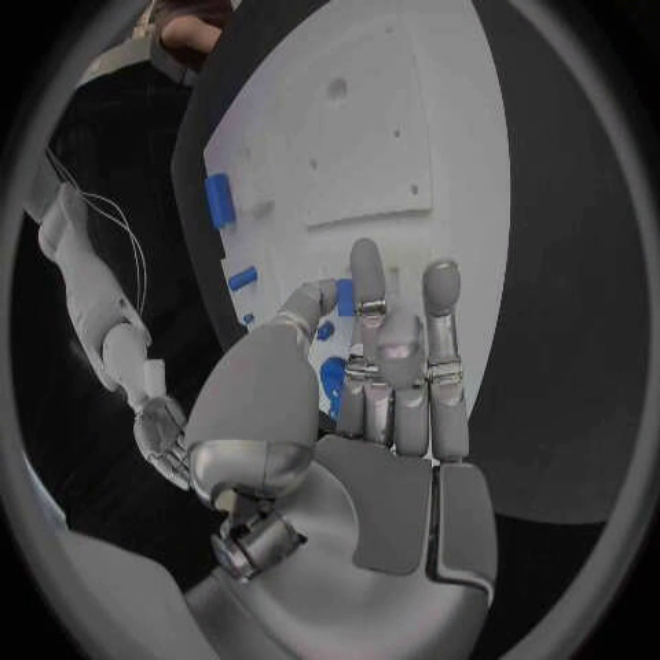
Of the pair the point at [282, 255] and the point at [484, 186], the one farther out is the point at [282, 255].
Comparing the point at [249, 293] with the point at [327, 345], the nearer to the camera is the point at [327, 345].
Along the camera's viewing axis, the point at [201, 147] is 22.6 cm out.
